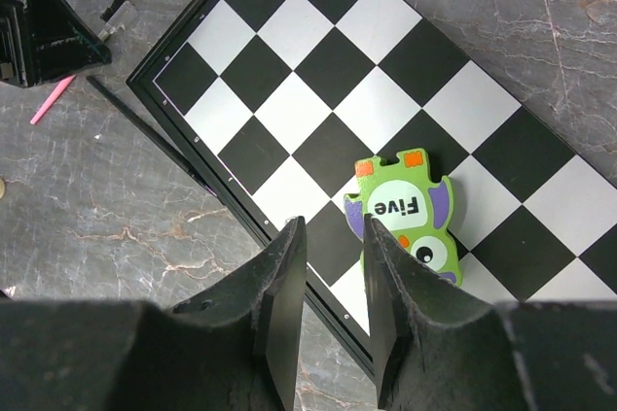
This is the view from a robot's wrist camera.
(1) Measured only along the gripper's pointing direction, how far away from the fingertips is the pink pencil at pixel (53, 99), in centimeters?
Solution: about 18.9 cm
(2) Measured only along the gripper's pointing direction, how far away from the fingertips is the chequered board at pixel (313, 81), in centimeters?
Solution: about 11.7 cm
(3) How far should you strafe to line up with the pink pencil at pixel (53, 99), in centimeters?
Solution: 23.6 cm to the left
